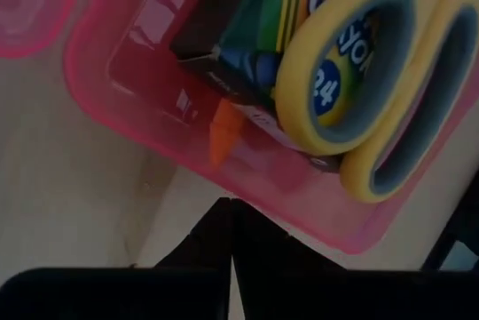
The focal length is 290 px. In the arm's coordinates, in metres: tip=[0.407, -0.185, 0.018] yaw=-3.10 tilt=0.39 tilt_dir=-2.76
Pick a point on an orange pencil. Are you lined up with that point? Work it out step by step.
Orange pencil: at (223, 141)
Going straight down, the gripper lands at: (214, 197)
Offset right in the picture ≈ 0.003 m
Offset up in the picture ≈ 0.024 m
Picture right, in the arm's axes = (cos(yaw), sin(yaw)) = (cos(-3.10), sin(-3.10)) = (-0.999, -0.042)
Picture up, in the arm's axes = (-sin(yaw), cos(yaw)) = (0.042, -0.999)
Move = offset right · picture right + offset up · picture up = 0.003 · (-0.999, -0.042) + 0.024 · (0.042, -0.999) = (-0.002, -0.024) m
New position = tip + move = (0.407, -0.185) + (-0.002, -0.024) = (0.405, -0.209) m
Distance to move = √((-0.002)² + (-0.024)²) = 0.024 m
Lined up (within 0.02 m)? 0.024 ≥ 0.02, so no
